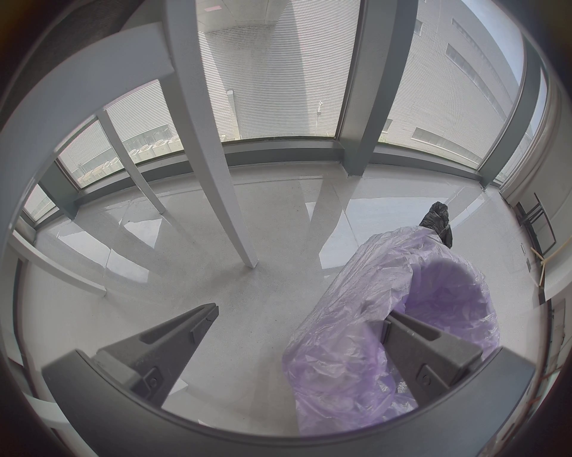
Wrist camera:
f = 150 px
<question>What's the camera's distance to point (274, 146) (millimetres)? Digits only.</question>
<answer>502</answer>
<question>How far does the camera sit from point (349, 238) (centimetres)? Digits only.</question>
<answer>39.0</answer>
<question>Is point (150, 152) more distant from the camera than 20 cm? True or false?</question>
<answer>True</answer>
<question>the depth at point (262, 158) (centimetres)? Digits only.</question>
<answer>51.8</answer>
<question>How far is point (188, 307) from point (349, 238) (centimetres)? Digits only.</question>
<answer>42.9</answer>
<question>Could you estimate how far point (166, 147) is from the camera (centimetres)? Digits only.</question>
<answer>45.9</answer>
